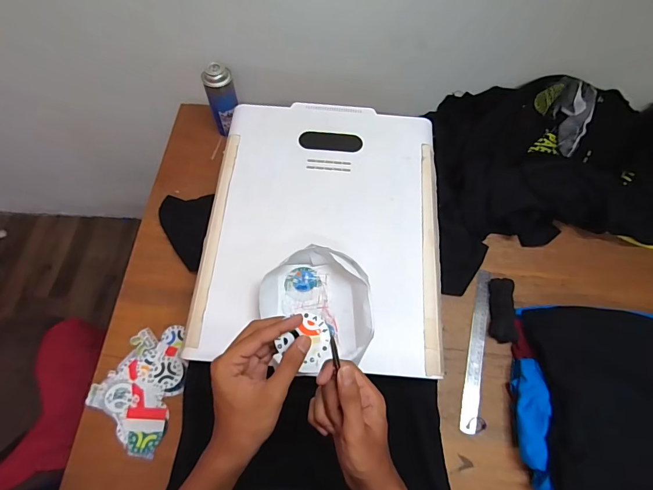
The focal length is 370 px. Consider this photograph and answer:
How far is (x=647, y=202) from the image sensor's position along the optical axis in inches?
31.72

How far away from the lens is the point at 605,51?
0.908 meters

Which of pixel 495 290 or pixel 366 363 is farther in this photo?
pixel 495 290

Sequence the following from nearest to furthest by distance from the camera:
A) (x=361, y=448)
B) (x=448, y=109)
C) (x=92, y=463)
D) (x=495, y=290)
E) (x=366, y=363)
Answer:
(x=361, y=448)
(x=366, y=363)
(x=92, y=463)
(x=495, y=290)
(x=448, y=109)

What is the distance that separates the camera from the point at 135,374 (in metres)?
0.685

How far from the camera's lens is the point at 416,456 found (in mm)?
615

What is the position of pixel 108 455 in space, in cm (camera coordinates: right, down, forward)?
(-37.7, 36.5, 64.4)

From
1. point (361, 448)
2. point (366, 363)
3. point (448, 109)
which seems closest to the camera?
point (361, 448)

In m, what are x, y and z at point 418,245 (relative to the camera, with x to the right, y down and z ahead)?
(0.156, 0.001, 0.634)

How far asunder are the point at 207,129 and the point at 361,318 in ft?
2.165

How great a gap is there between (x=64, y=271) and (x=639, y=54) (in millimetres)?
2045

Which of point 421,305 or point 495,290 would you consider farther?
point 495,290

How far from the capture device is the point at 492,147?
0.798m

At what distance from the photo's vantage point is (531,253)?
2.726 feet

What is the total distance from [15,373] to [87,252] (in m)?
0.821

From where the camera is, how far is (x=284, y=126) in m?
0.731

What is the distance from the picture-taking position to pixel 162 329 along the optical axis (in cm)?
74.7

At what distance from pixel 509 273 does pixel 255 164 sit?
58.3 cm

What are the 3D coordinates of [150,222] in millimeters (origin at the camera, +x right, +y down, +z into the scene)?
(-385, -49, 811)

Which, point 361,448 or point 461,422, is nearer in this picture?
point 361,448

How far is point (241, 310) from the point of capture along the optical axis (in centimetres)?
59.2

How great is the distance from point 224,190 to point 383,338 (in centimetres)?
37.7

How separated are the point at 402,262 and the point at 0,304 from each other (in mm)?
1688
